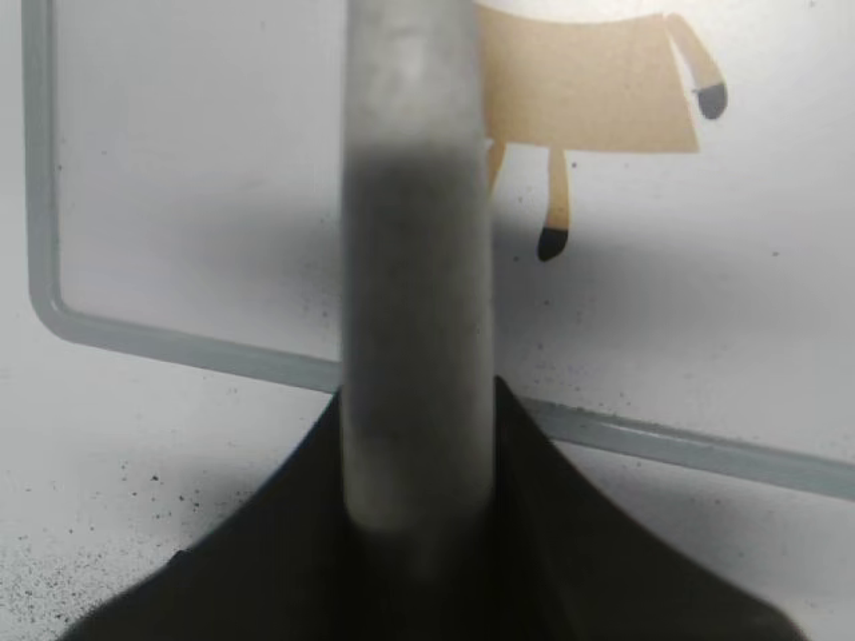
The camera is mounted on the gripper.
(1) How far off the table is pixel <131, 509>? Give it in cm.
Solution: 0.0 cm.
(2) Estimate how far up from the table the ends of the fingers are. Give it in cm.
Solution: 2.8 cm.
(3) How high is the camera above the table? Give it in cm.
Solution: 13.4 cm.
